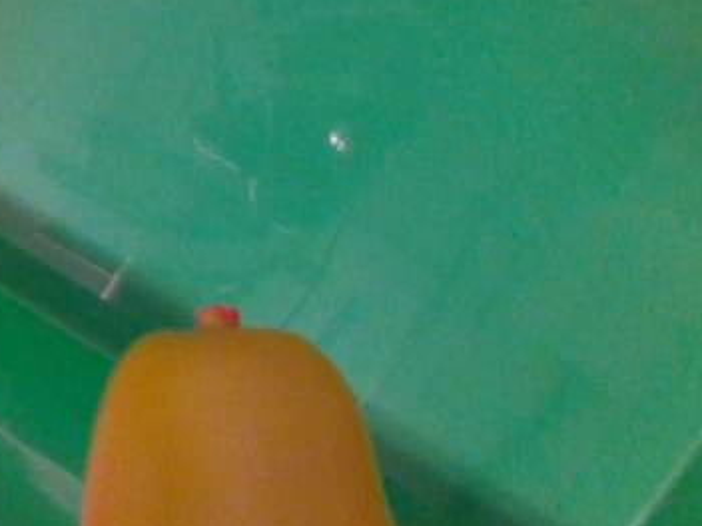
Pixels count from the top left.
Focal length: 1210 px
What is the distance between the camera and point (60, 409) in cm?
40.7 cm
What is the distance between the camera and point (535, 168) in cm?
44.2 cm
What is the distance between the camera and point (12, 140) in cm?
43.2 cm
What is the distance between the camera and point (20, 483) in cm?
36.3 cm
